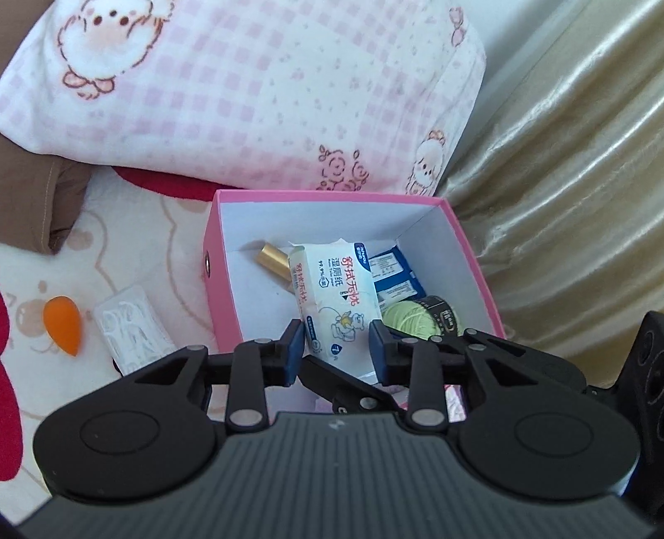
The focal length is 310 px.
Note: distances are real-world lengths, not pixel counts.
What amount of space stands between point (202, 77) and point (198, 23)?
0.055m

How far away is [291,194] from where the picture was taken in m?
0.271

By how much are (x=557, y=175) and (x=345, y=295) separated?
583mm

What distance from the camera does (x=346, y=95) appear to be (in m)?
0.344

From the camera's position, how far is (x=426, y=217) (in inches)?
16.23

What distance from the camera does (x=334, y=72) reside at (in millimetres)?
318

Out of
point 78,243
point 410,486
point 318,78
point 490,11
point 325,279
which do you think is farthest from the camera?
point 490,11

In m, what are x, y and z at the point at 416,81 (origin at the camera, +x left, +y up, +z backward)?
(-0.113, 0.244, -0.375)

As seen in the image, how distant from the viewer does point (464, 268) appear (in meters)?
0.367

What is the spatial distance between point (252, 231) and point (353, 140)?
17.8 centimetres

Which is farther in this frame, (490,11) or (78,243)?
(490,11)

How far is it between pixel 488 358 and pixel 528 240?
0.659 meters

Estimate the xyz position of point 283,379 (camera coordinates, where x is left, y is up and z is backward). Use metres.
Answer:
(0.018, -0.044, -0.102)

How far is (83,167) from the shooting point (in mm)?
237

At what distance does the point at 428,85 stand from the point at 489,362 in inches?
16.60

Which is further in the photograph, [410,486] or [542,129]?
[542,129]

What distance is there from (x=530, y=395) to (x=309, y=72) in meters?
0.350

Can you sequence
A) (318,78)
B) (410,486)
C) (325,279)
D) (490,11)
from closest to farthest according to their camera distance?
1. (410,486)
2. (325,279)
3. (318,78)
4. (490,11)

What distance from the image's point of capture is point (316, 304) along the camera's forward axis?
0.494 feet

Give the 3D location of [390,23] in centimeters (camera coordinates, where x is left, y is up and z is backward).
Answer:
(-7.0, 29.4, -30.8)

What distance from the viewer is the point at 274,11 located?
236 millimetres

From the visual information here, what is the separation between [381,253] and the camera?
41.9cm

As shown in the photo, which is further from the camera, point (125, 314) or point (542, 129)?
point (542, 129)
